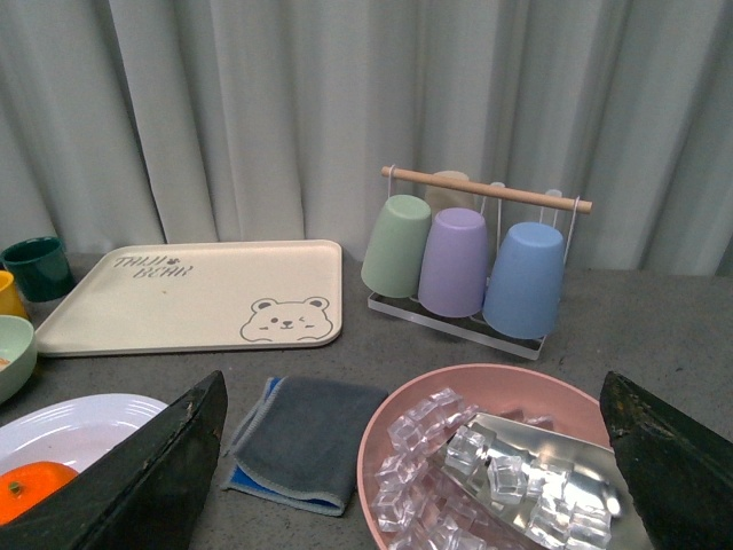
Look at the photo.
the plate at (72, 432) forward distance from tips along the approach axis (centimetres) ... 21
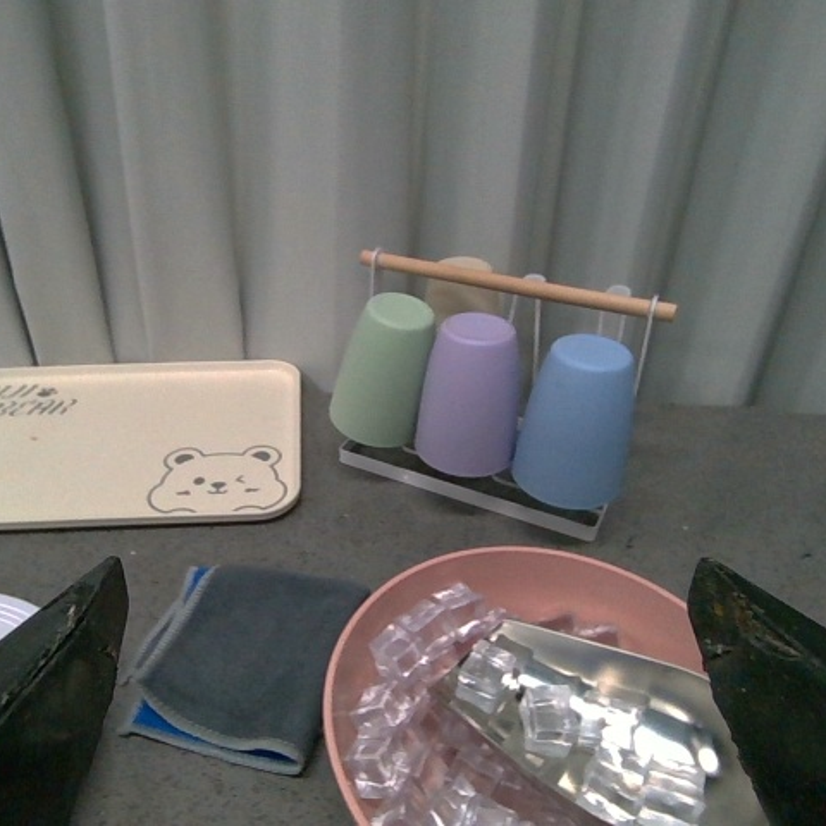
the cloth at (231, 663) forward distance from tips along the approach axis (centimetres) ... 21
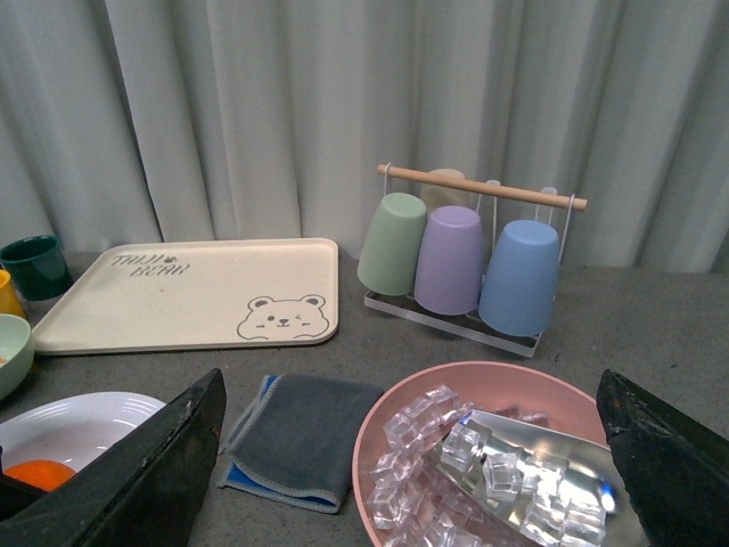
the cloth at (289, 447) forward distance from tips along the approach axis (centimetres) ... 20
